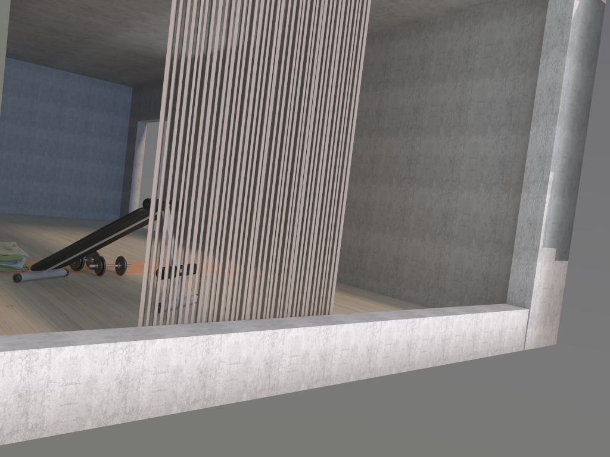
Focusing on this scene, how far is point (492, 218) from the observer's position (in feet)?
14.8

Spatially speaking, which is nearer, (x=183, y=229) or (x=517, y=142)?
(x=183, y=229)

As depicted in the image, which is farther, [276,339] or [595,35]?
[595,35]

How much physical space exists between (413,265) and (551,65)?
7.02 feet

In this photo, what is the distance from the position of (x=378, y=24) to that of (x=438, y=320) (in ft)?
11.5

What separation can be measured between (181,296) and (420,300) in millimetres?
3223

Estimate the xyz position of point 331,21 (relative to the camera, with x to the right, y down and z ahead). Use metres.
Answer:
(0.13, -1.04, 2.66)

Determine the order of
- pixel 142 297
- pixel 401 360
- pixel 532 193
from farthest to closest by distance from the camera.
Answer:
pixel 532 193
pixel 401 360
pixel 142 297

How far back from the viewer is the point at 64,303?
137 inches

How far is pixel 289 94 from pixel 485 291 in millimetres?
2830

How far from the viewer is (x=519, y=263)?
3.98 metres

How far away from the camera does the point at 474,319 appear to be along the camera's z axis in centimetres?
344

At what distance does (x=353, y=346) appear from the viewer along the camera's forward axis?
273 centimetres

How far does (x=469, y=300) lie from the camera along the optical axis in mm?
4646

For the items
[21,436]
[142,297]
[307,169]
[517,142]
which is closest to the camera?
[21,436]

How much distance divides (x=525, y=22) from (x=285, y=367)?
3.61 m

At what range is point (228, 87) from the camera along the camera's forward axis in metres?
2.33

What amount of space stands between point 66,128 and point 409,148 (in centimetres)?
752

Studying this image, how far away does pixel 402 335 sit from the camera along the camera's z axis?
298 centimetres

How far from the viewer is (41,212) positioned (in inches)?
395

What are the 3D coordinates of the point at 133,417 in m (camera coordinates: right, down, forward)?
(-0.65, 0.71, 1.99)

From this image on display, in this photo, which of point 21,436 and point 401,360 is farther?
point 401,360

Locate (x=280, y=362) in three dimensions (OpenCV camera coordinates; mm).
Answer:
(-111, 617, 2426)
